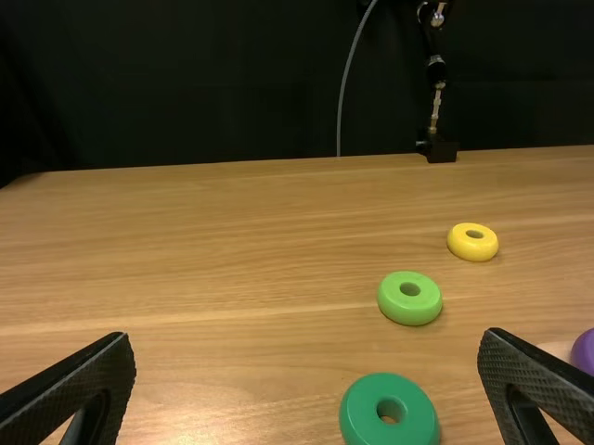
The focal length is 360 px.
> How far away from the viewer does the surface at column 280, row 114 sit?
25.9 inches or so.
> How far away from the viewer does the surface at column 414, row 267 sit?
14.0 inches or so.
> How far away from the viewer does the surface at column 195, row 413 sit?
9.1 inches or so.
> How far away from the viewer does the surface at column 405, row 317 sit?
11.2 inches or so.
